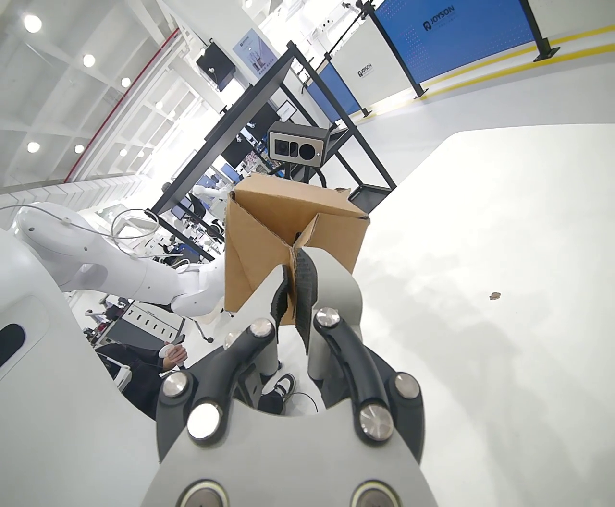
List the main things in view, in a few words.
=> Gripper, cardboard box, white surface, white robot arm, dark metal frame, blue panels, seated person
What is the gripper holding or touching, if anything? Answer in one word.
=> Box
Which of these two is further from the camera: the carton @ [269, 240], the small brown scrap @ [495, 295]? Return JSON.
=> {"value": "small brown scrap"}
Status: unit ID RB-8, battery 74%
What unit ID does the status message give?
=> The unit ID is RB-8.
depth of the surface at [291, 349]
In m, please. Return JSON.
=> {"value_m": 1.457}
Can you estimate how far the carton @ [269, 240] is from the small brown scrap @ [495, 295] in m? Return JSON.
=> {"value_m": 0.334}
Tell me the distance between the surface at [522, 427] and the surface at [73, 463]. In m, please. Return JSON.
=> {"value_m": 0.433}
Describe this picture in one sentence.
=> A two-fingered gripper is at a brown cardboard box beside a white surface, in a bright indoor space with robot arms, a dark metal frame and blue panels.
